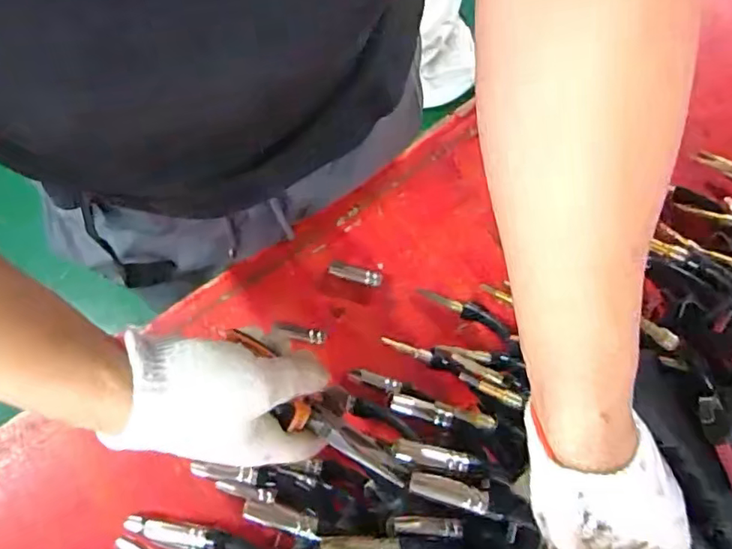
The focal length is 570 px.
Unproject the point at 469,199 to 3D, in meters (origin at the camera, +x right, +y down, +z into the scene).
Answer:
(0.104, -0.075, 0.571)

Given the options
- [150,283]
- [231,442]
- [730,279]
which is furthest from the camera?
[150,283]

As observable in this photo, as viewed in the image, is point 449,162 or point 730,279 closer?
point 730,279

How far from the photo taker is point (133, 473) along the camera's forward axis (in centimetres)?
51.3

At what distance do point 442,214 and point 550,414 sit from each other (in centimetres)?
29.6

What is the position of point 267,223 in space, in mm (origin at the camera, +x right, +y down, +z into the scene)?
(-85, -44, 487)

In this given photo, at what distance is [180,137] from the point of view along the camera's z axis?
0.358 meters

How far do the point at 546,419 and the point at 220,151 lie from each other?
26.1 cm

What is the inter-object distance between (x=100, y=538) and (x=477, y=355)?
1.222ft

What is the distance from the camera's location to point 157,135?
352 millimetres

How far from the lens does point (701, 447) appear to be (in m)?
0.443

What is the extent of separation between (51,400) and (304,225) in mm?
318

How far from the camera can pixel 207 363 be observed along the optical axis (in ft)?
1.037

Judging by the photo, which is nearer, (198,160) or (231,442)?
(231,442)

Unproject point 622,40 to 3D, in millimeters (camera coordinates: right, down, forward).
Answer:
(110, -100, 246)

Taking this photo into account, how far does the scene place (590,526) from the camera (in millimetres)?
306

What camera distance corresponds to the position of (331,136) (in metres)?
0.407

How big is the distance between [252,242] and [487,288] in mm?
227

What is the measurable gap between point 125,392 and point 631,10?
0.294 m

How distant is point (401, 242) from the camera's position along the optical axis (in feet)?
1.851

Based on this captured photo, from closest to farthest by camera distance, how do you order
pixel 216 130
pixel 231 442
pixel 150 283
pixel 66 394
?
pixel 66 394, pixel 231 442, pixel 216 130, pixel 150 283

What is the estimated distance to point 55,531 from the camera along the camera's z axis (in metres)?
0.511

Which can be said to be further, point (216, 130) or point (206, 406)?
point (216, 130)
